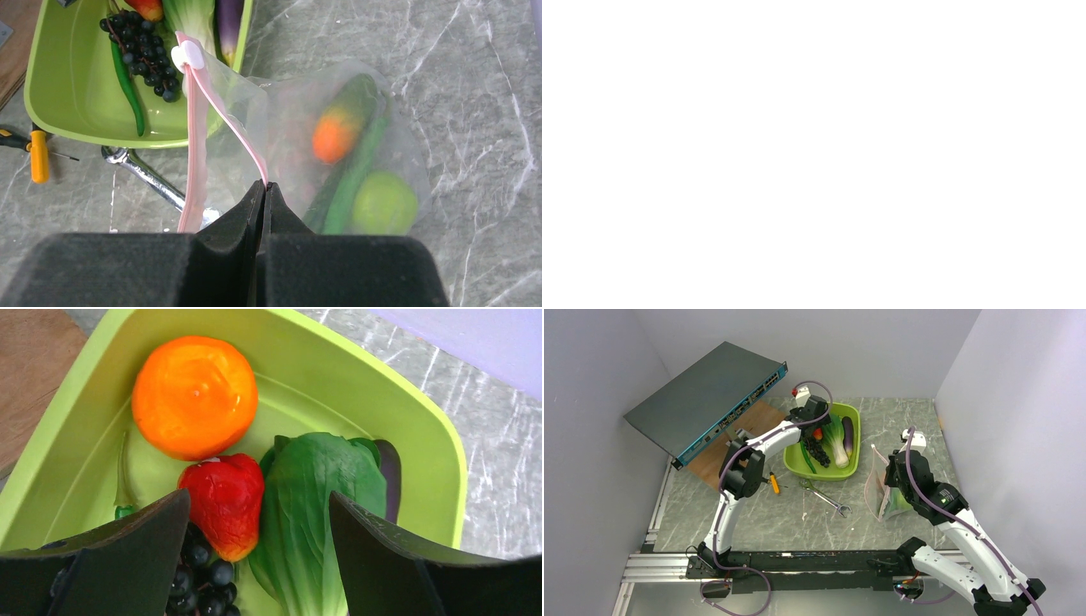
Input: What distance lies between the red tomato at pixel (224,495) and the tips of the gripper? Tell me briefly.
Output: roughly 32 mm
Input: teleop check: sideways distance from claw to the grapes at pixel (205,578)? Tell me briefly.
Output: Maybe 39 mm left.
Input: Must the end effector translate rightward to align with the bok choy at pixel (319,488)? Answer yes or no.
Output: yes
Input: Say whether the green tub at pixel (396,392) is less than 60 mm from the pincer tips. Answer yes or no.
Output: no
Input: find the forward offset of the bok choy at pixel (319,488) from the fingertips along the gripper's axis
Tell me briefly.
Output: 21 mm along the approach axis.
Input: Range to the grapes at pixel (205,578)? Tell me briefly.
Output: Looks like 188 mm.
